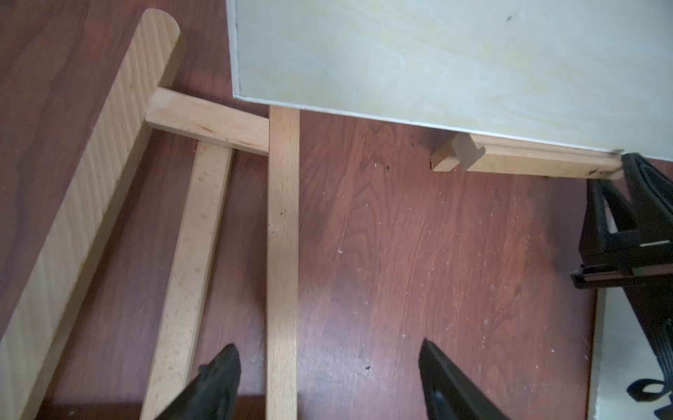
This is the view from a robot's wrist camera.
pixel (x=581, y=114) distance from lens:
160 millimetres
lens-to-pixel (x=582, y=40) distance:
152 millimetres
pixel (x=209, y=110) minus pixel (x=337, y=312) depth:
-46 millimetres
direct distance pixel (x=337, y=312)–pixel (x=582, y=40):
237 millimetres
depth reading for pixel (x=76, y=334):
133 millimetres
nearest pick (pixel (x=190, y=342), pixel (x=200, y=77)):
Pixel (x=190, y=342)
